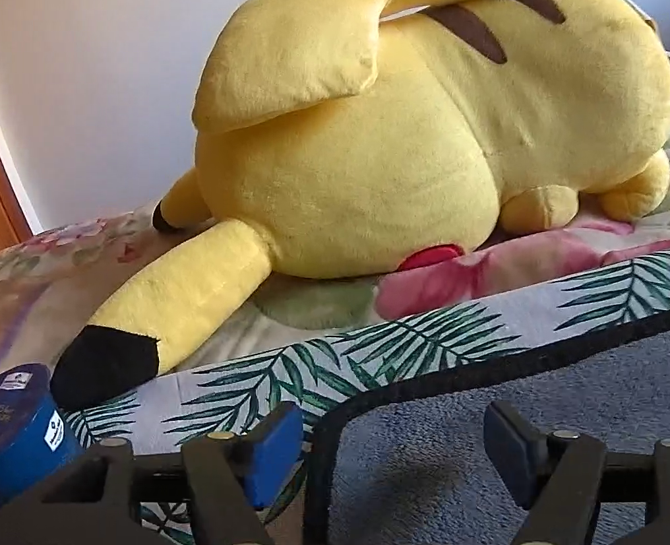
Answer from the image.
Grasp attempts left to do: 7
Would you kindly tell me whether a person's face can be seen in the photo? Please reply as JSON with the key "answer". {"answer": "no"}
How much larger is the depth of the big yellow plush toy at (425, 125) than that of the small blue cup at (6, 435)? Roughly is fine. Behind the small blue cup at (6, 435), at a greater camera distance, sits the big yellow plush toy at (425, 125), by 151 mm.
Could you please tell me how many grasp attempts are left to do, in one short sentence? There are 7 grasp attempts left to do.
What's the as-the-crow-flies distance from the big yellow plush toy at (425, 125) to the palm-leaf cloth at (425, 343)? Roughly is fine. The big yellow plush toy at (425, 125) and the palm-leaf cloth at (425, 343) are 146 mm apart.
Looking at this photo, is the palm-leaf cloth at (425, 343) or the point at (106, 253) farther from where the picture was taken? Ranking the palm-leaf cloth at (425, 343) and the point at (106, 253) by depth, the farther comes out as the point at (106, 253).
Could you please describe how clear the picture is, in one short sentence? The picture is reasonably clear, though it looks a little soft and grainy.
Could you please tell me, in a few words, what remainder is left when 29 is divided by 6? A remainder of 5.
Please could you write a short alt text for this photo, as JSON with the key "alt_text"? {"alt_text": "A large plush toy lying face down on a floral cover, with leaf-print fabric and a dark-edged mat in front of it."}
